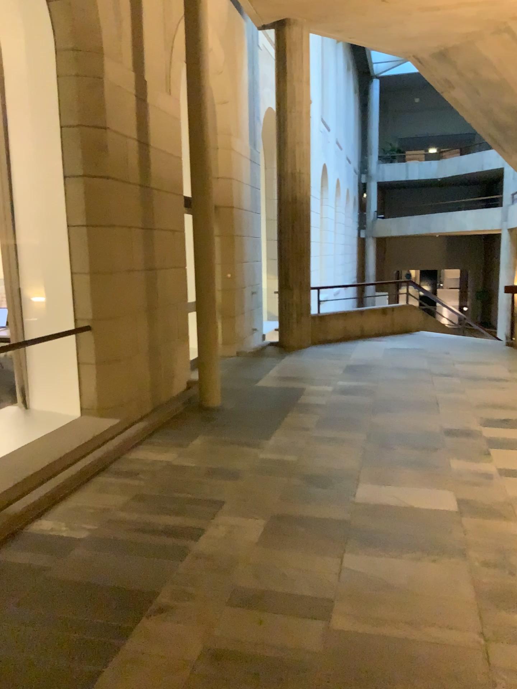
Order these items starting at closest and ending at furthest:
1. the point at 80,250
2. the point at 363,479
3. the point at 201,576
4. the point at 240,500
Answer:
the point at 201,576, the point at 240,500, the point at 363,479, the point at 80,250

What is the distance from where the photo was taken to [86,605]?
2.48m

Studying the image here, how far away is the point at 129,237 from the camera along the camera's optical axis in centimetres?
493

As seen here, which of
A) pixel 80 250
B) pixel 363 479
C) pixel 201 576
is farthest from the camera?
pixel 80 250

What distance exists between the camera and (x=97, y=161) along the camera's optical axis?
4742mm

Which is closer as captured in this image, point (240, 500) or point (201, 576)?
point (201, 576)

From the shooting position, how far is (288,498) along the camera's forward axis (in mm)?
3543

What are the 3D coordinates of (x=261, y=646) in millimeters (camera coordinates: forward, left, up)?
(2209, -15, -1187)

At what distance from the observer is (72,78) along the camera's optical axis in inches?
181

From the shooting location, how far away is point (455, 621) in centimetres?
234

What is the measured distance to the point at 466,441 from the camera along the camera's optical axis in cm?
443

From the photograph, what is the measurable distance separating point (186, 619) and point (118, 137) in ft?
12.5

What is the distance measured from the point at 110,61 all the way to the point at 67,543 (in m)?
3.68

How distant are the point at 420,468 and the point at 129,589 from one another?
2.18m

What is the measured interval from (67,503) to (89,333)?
1792mm

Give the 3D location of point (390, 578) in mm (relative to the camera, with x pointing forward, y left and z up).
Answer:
(2648, -613, -1113)

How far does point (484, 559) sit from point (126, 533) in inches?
72.5

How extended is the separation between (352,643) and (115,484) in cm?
204

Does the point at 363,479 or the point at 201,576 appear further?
the point at 363,479

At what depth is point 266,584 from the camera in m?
2.62

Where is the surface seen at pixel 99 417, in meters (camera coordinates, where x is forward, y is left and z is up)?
(4.98, 1.37, -0.70)

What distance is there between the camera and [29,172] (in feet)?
15.1
